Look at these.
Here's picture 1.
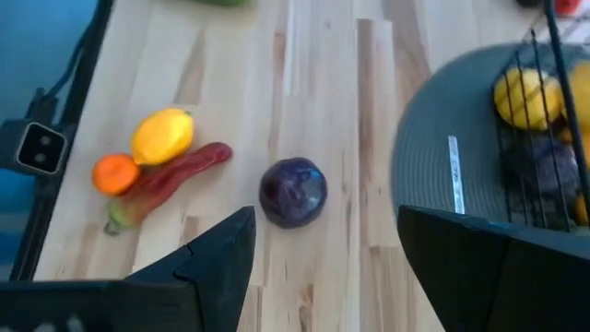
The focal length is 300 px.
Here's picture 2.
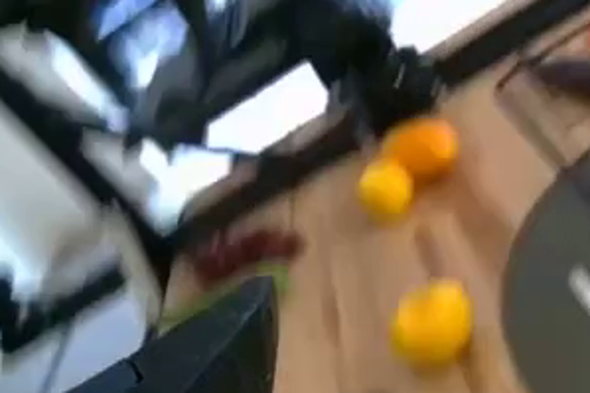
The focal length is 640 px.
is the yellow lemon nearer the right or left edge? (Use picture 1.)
left
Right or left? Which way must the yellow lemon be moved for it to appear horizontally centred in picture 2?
left
